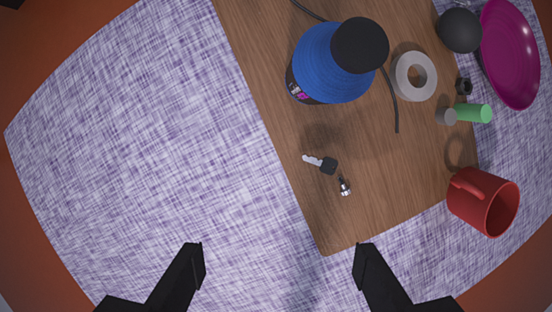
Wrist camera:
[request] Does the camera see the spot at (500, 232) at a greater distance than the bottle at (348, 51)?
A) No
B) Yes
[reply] B
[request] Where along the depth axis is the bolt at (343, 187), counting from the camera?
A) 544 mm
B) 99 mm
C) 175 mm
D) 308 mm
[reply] D
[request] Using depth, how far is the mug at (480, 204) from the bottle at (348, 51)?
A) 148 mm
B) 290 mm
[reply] B
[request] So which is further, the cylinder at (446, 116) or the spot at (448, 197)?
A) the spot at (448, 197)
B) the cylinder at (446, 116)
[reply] A
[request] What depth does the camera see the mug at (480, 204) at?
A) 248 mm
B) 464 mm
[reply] A
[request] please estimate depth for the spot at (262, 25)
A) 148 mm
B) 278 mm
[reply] B
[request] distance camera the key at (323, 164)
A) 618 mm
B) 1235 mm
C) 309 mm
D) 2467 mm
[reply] C
